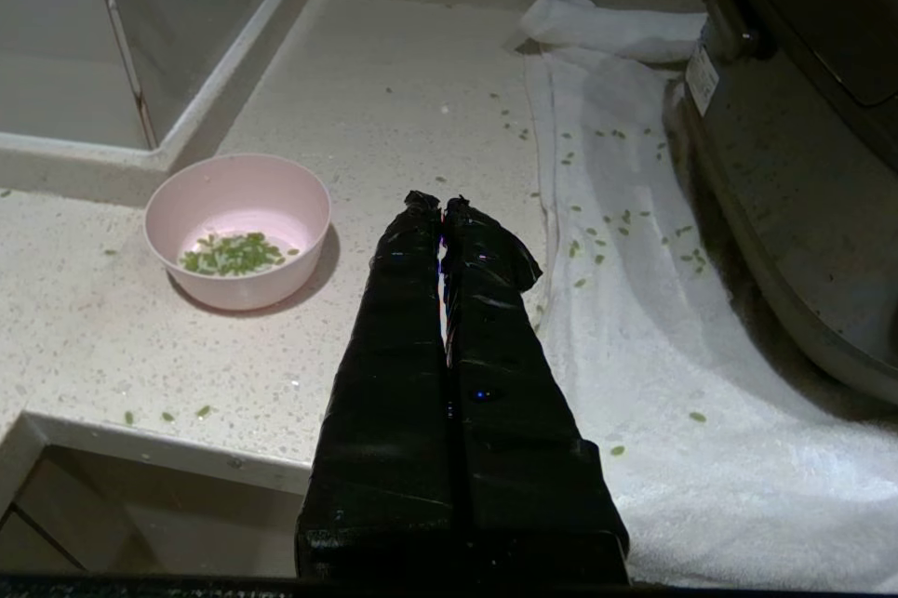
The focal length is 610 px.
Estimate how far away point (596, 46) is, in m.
0.625
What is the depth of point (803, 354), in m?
0.378
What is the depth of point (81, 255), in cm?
42.7
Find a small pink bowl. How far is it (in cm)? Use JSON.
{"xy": [249, 192], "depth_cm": 44.2}
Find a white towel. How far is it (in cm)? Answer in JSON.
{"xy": [791, 487], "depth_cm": 31.9}
